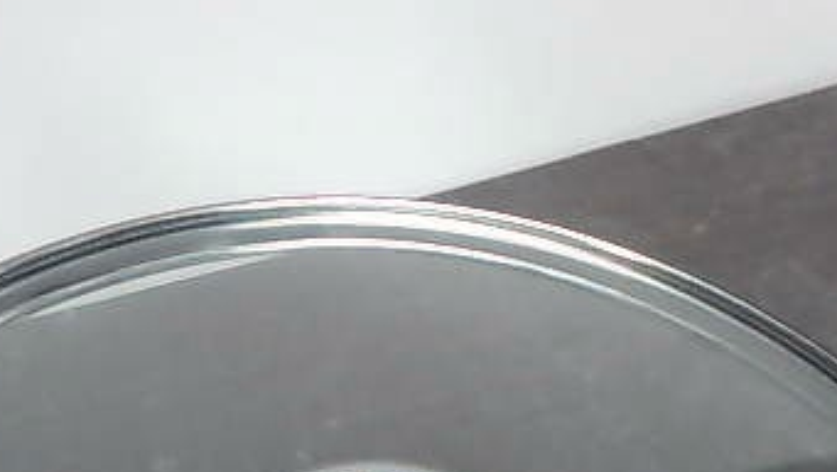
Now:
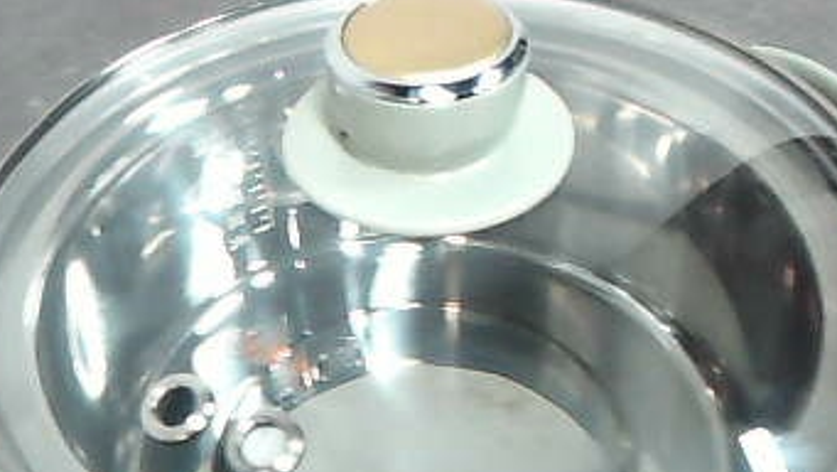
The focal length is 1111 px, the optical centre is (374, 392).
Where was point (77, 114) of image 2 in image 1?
out of view
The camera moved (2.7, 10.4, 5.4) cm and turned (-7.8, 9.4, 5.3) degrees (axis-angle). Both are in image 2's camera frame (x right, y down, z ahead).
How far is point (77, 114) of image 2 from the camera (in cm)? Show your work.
Same point in image 1: out of view, so can't triangulate
Estimated depth ≈ 32.7 cm
